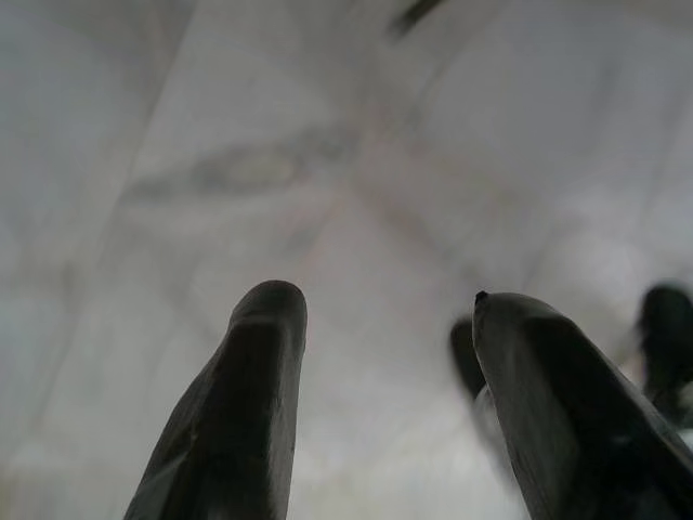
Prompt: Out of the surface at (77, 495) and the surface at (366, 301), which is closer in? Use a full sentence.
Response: Depth-wise, of the surface at (77, 495) and the surface at (366, 301), the nearer is the surface at (366, 301).

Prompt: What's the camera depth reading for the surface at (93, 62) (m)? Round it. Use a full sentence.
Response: The surface at (93, 62) appears at a camera distance of 0.85 m.

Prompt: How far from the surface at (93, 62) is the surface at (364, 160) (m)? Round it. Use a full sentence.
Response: The 3D distance between the surface at (364, 160) and the surface at (93, 62) comes to 0.62 m.

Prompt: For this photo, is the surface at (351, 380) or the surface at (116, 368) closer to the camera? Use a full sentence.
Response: The surface at (351, 380) and the surface at (116, 368) differ in depth, and the closer of them is the surface at (351, 380).

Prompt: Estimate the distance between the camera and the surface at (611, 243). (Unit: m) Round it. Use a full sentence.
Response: From the viewpoint of this photo, the surface at (611, 243) is 0.63 m away.

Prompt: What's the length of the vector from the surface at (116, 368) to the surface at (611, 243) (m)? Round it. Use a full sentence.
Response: In the real scene, the surface at (116, 368) and the surface at (611, 243) are separated by 0.87 m, point to point.

